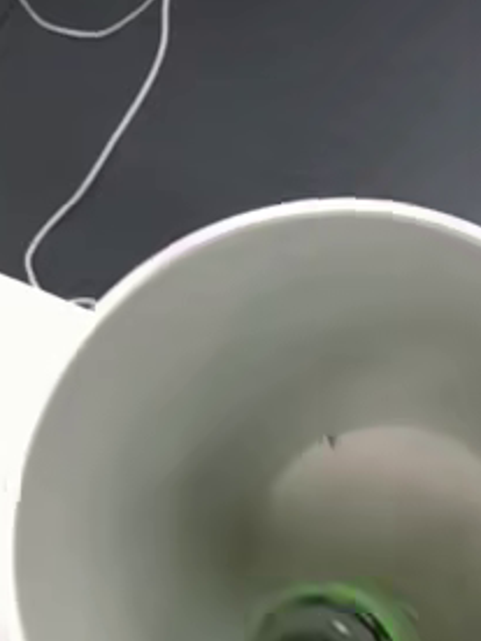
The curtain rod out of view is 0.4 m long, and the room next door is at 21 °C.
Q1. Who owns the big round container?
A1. The photo can't tell us who owns it.

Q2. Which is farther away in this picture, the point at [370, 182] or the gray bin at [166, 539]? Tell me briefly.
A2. The point at [370, 182] is further.

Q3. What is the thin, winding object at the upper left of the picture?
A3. A white cord

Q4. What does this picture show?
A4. It shows a view into a large, round, whitish container with something green-edged at the bottom of the frame, next to a white surface and a pale cord on a dark background.

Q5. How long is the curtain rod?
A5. The curtain rod is 0.4 m long.

